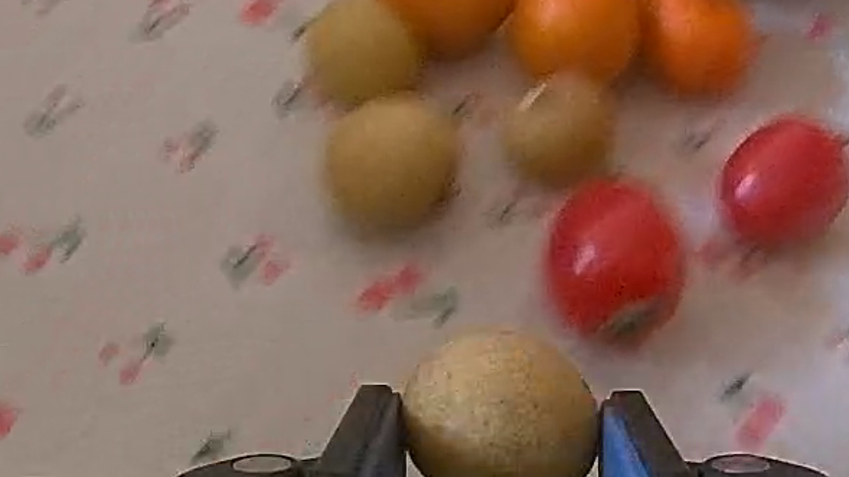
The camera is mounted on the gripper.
**Question:** Identify the one closer to the camera: the red tomato near column 611, row 258 or the tan-green fruit near column 499, row 414.
(1) the red tomato (2) the tan-green fruit
**Answer:** (2)

**Question:** Straight-line distance, the tan-green fruit near column 499, row 414 to the red tomato near column 611, row 258?
(1) 109 mm (2) 74 mm
**Answer:** (2)

**Question:** Tell me if the red tomato near column 611, row 258 is wider than 17 mm.
(1) No (2) Yes
**Answer:** (2)

